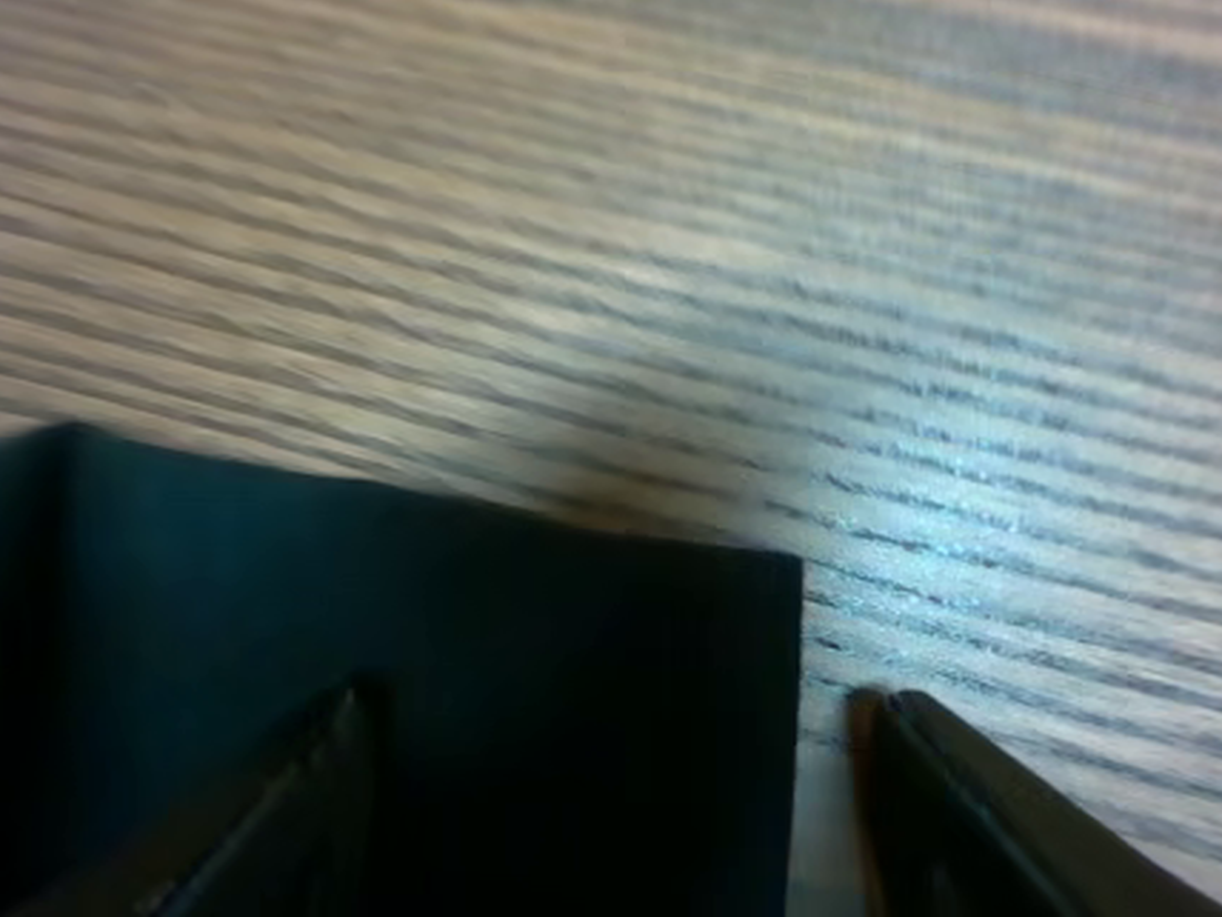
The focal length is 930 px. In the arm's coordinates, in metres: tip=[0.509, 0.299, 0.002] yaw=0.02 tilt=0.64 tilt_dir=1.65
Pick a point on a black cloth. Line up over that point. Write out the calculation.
Black cloth: pixel (7, 658)
Spot straight below the gripper: (619, 726)
Error right in the picture ≈ -0.073 m
Error up in the picture ≈ 0.006 m
Picture right, in the arm's axes = (cos(yaw), sin(yaw)) = (cos(0.02), sin(0.02)) = (1.000, 0.020)
Picture up, in the arm's axes = (-sin(yaw), cos(yaw)) = (-0.020, 1.000)
Move = error right × picture right + error up × picture up = -0.073 × (1.000, 0.020) + 0.006 × (-0.020, 1.000) = (-0.073, 0.005) m
Goal = tip + move = (0.509, 0.299) + (-0.073, 0.005) = (0.436, 0.304) m
Distance to move = √((-0.073)² + 0.005²) = 0.073 m
Already lined up (within 0.02 m)? 0.073 ≥ 0.02, so no
